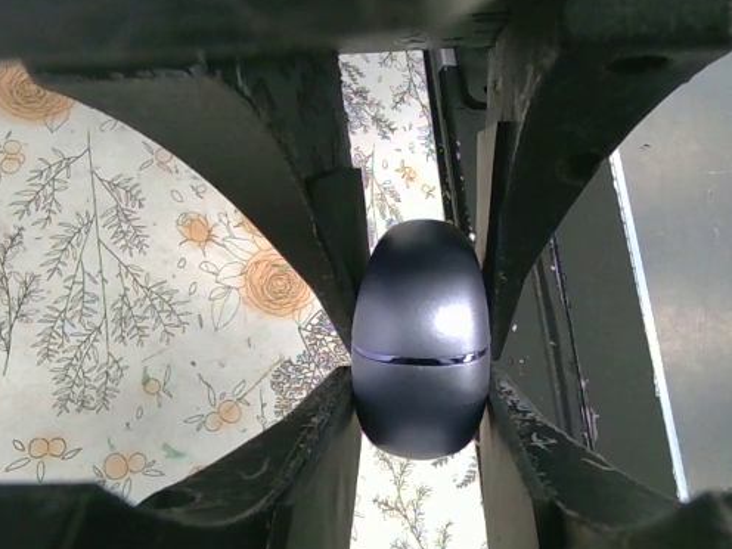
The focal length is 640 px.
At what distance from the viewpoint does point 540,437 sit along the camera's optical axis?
9.7 centimetres

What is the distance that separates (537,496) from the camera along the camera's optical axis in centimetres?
7.2

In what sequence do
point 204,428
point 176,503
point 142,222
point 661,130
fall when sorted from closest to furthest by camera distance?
point 176,503 < point 204,428 < point 142,222 < point 661,130

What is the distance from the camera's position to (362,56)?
42.8cm

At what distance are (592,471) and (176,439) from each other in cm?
29.3

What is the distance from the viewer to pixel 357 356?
12.2cm

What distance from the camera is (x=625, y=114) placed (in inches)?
3.49

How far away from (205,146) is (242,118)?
1.1 centimetres

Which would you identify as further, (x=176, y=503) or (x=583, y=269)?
(x=583, y=269)

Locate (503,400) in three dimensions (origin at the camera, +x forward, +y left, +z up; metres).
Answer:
(0.118, -0.026, -0.024)

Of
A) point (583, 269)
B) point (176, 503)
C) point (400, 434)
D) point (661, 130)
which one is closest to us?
point (176, 503)

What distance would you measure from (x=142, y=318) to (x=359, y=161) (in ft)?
0.521

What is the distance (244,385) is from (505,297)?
241mm

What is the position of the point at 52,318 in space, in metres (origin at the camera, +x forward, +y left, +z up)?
(0.342, 0.160, -0.023)

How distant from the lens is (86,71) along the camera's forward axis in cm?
7.6

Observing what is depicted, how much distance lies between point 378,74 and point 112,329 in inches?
9.05

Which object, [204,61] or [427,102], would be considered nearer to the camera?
[204,61]

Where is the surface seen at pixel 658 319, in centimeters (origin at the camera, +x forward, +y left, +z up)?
(42.2, -20.4, -3.1)

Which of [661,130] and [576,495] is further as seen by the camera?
[661,130]

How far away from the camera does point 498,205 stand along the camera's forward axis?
0.117m

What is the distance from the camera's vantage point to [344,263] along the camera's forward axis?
0.136 metres

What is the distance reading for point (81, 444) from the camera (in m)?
0.328

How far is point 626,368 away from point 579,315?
48mm
